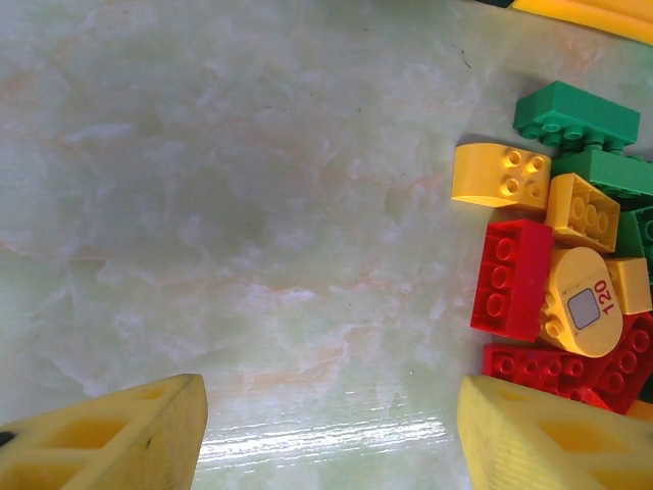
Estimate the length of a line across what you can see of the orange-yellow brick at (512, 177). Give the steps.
Physical size: about 5.6 cm
Opposite edges: (454, 171), (549, 181)
Size in pixels = sqrt((549 - 454)^2 + (181 - 171)^2) = 96 px
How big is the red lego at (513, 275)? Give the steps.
Physical size: about 6.3 cm
Opposite edges: (504, 335), (522, 220)
Size in pixels = sqrt((522 - 504)^2 + (335 - 220)^2) = 116 px
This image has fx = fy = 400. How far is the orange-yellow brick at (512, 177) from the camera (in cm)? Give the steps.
Depth = focal length * physical size / size in pixels = 400 * 5.6 / 96 = 23.3 cm
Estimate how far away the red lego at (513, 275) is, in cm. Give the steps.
Depth = focal length * physical size / size in pixels = 400 * 6.3 / 116 = 21.7 cm
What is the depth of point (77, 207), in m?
0.185
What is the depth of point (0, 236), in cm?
17.7
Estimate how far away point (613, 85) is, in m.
0.276
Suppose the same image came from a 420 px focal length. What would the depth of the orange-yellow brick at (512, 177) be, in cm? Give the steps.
Depth = focal length * physical size / size in pixels = 420 * 5.6 / 96 = 24.5 cm
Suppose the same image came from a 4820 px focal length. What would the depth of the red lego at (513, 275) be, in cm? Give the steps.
Depth = focal length * physical size / size in pixels = 4820 * 6.3 / 116 = 261.8 cm
